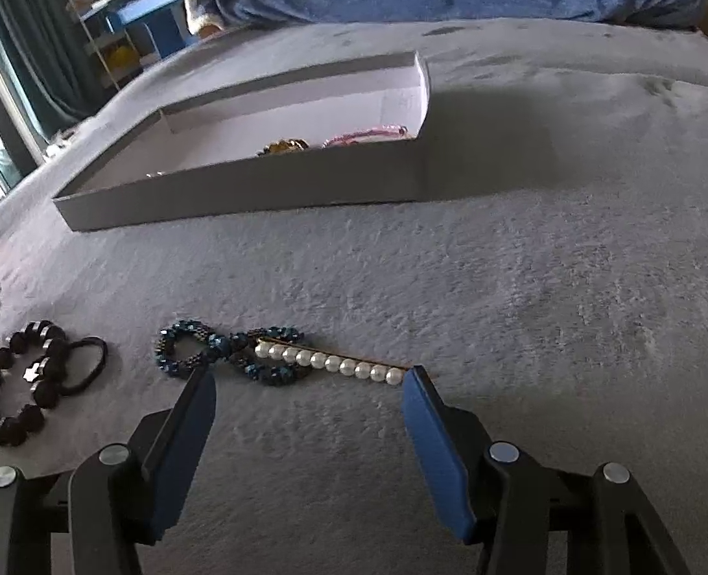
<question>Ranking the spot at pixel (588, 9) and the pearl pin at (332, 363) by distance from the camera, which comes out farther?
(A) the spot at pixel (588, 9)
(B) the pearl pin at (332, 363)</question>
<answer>(A) the spot at pixel (588, 9)</answer>
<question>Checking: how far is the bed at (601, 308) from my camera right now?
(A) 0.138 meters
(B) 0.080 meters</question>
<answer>(A) 0.138 meters</answer>
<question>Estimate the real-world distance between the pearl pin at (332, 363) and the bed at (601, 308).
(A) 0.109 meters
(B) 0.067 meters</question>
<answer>(A) 0.109 meters</answer>
